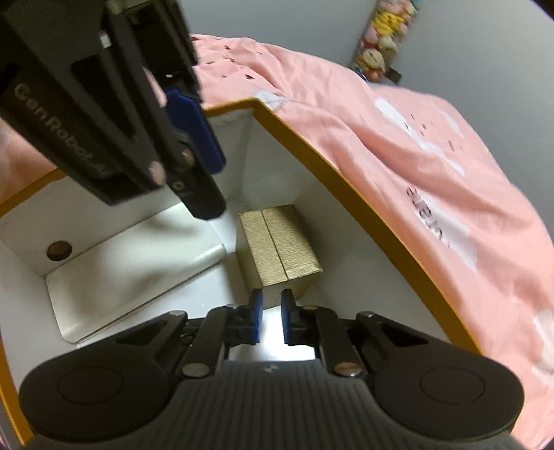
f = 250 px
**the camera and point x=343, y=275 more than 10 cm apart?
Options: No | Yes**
Yes

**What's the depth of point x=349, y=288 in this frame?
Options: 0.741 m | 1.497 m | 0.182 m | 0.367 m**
0.182 m

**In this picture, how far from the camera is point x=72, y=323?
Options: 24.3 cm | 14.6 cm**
14.6 cm

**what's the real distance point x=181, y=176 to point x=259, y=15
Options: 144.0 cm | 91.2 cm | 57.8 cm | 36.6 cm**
144.0 cm

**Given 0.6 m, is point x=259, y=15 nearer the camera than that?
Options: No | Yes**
No

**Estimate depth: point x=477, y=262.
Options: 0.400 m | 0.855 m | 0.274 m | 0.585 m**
0.274 m

